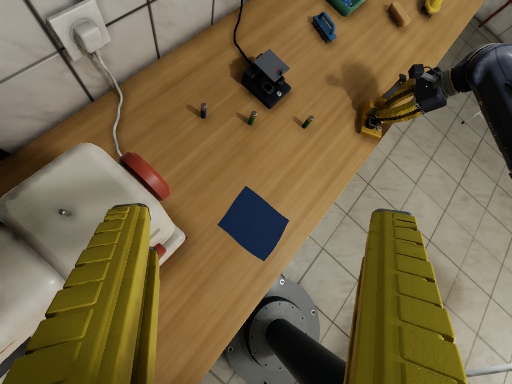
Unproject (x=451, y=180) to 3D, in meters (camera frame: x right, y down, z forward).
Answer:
(1.562, -0.092, 1.930)

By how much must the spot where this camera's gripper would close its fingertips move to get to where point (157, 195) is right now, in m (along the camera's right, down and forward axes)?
(-0.129, -0.023, 0.169)

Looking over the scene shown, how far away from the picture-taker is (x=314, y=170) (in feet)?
2.147

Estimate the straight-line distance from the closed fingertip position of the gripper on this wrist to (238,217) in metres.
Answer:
0.431

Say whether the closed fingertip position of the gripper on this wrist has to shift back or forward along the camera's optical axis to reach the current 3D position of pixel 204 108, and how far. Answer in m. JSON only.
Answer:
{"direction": "forward", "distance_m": 0.427}

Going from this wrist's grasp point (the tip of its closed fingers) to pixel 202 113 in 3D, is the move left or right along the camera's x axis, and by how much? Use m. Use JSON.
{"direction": "left", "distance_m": 0.132}

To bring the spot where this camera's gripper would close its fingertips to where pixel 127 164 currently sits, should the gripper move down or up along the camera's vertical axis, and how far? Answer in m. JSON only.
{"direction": "up", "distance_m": 0.061}

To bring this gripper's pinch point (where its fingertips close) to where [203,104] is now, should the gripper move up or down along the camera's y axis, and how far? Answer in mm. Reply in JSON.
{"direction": "up", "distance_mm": 233}

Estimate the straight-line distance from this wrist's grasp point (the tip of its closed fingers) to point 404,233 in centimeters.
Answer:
7.6

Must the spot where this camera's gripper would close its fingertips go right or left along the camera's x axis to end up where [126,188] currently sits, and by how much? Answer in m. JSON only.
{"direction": "left", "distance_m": 0.144}

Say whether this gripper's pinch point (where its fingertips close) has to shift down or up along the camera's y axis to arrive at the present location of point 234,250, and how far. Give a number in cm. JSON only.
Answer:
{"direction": "down", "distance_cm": 10.6}

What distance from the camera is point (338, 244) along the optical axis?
1.558 metres

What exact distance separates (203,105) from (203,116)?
3.9cm

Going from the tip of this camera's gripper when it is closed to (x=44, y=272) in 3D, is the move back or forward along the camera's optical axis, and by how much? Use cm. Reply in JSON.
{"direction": "forward", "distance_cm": 8.8}

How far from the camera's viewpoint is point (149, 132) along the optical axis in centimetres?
57.3

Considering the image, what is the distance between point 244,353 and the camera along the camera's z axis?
1.232 meters

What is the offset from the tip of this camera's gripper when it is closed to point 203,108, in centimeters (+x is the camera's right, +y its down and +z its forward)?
(-12.5, -22.4, 42.7)

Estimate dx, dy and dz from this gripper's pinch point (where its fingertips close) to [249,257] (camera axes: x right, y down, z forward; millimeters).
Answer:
(-16, 123, 411)
